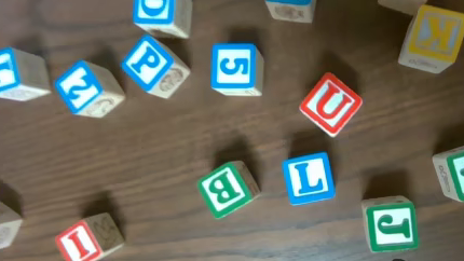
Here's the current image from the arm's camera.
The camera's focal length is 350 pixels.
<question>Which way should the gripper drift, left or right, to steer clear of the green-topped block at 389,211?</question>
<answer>Left.</answer>
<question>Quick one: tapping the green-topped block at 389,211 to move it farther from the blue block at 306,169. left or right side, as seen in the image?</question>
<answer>Left.</answer>
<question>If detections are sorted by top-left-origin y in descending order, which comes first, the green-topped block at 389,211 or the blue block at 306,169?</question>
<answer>The green-topped block.</answer>
